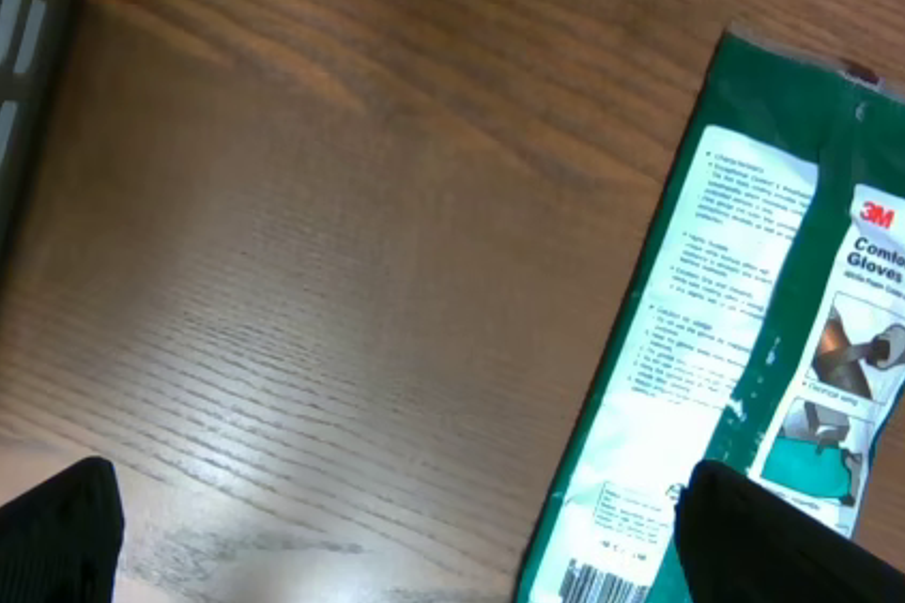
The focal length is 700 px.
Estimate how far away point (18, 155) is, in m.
0.27
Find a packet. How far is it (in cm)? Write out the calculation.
Position in the image: (809, 238)
Edge pixels: (614, 325), (882, 426)
Span in the image = √((882 - 614)² + (426 - 325)²) = 286 px
Physical span ≈ 12.4 cm
Distance from the camera = focal length × physical span / span in the image = 700 × 12.4 / 286 = 30.3 cm
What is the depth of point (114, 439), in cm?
30.1
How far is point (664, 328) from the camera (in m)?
0.29
